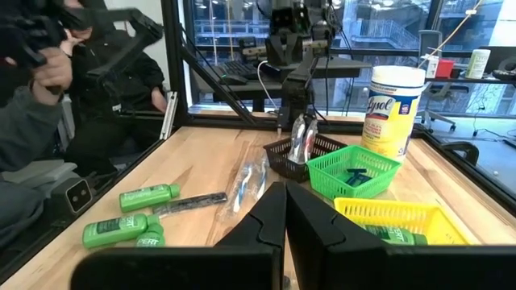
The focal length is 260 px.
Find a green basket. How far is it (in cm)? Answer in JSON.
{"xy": [343, 158], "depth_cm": 56.3}
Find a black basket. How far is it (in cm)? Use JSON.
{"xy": [293, 170], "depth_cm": 52.6}
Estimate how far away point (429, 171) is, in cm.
58.8
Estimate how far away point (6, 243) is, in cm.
56.3
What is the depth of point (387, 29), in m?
3.314
